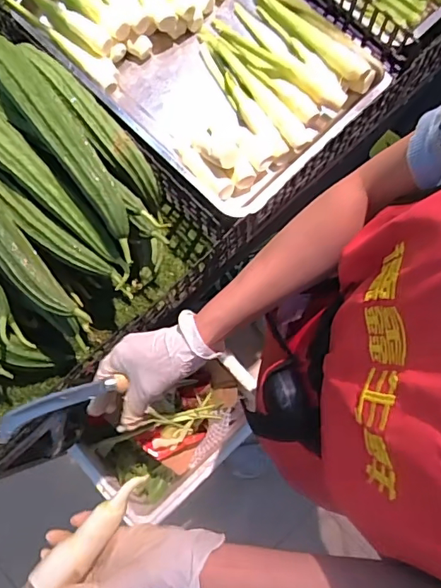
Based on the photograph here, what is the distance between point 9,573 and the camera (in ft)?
4.422

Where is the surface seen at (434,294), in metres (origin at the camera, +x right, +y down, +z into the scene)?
(0.128, 0.001, 0.305)

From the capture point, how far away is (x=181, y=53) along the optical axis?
880mm

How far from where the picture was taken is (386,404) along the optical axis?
343mm

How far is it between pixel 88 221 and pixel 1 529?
1175 millimetres

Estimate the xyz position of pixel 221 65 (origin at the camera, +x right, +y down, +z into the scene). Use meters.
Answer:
(0.000, -0.392, 0.849)

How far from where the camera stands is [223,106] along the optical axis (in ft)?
2.776

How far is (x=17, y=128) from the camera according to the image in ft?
2.200

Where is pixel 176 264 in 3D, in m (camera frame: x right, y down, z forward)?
(-0.074, -0.047, 0.796)

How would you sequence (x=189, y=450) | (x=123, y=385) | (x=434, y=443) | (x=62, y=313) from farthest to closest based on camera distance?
(x=189, y=450), (x=62, y=313), (x=123, y=385), (x=434, y=443)

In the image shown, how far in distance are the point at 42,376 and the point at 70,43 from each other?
54.5 cm

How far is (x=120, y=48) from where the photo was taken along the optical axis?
0.835m

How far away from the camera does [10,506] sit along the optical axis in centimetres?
141.7

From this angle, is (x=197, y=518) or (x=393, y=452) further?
(x=197, y=518)

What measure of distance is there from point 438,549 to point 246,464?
1.194 metres

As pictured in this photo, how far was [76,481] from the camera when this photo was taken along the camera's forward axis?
4.871ft

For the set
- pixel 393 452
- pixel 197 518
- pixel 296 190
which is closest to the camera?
pixel 393 452

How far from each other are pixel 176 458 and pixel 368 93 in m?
0.933

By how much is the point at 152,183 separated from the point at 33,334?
28.6 centimetres

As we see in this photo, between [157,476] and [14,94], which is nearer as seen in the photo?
[14,94]

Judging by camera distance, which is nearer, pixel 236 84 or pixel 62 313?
pixel 62 313

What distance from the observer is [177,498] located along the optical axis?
1124 millimetres

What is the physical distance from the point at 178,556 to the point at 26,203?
0.481m
